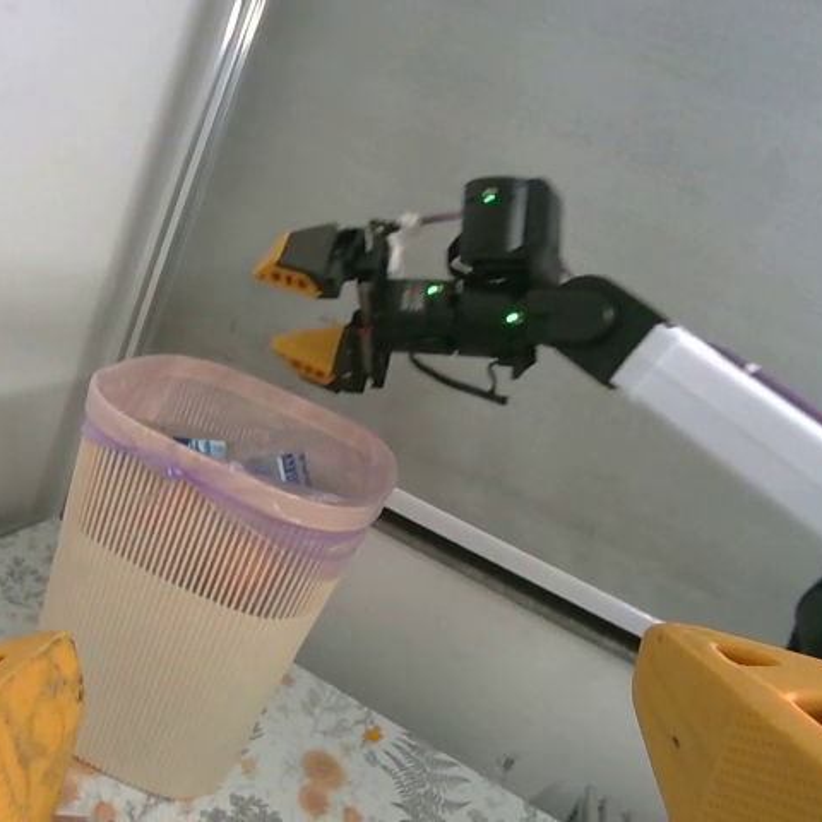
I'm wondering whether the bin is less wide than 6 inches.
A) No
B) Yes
A) No
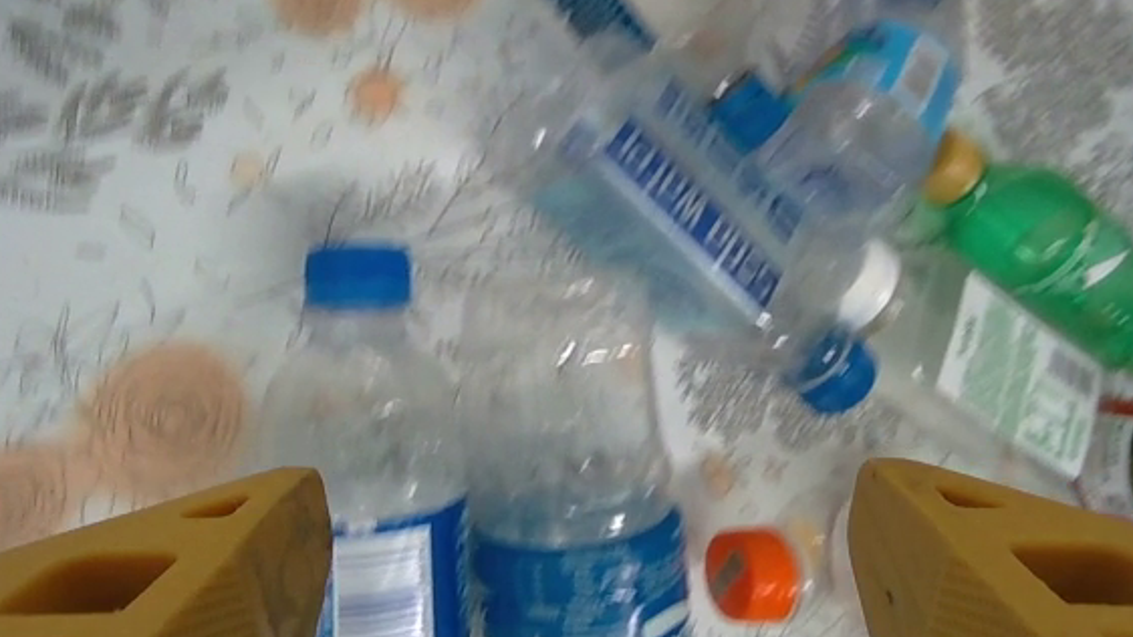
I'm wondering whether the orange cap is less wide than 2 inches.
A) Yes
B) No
A) Yes
